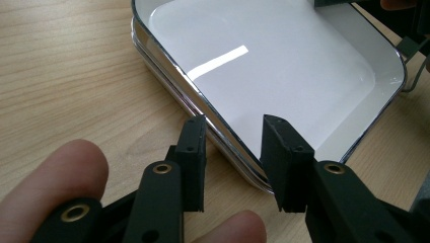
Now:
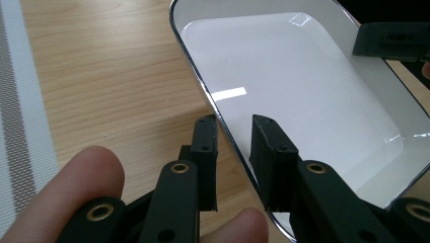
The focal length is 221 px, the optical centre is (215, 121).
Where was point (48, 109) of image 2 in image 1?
out of view
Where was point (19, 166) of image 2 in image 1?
out of view
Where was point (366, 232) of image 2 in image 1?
on the gripper
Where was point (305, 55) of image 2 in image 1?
out of view
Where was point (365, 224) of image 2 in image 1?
on the gripper
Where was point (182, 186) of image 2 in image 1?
on the gripper
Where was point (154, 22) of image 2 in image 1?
out of view
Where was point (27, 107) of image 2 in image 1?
out of view
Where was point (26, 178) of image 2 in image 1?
out of view
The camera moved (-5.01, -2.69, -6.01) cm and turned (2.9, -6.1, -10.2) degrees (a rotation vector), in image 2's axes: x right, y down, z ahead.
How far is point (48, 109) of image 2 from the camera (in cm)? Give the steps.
In image 1: out of view, so can't triangulate
Depth by eye ≈ 16.6 cm
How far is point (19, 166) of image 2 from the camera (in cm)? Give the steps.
In image 1: out of view, so can't triangulate
Depth by eye ≈ 14.3 cm
